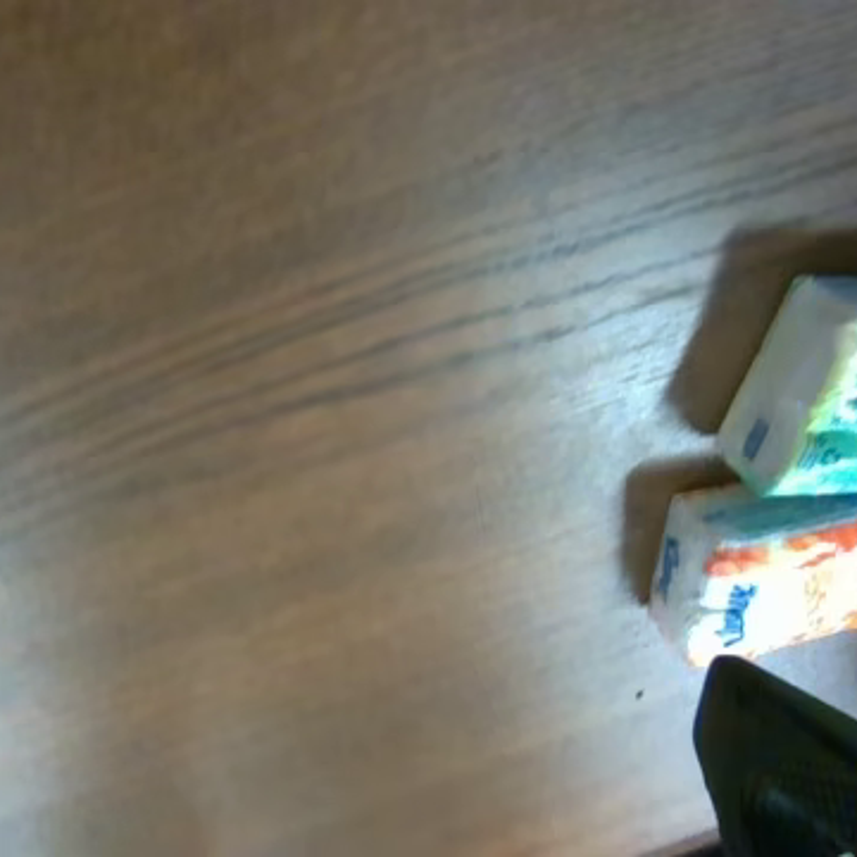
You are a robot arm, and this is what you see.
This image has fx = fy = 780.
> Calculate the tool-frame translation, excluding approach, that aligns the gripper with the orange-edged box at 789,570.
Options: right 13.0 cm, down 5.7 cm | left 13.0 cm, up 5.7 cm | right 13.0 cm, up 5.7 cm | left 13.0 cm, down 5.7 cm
right 13.0 cm, down 5.7 cm
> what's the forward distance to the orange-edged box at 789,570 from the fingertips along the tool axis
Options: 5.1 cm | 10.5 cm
10.5 cm
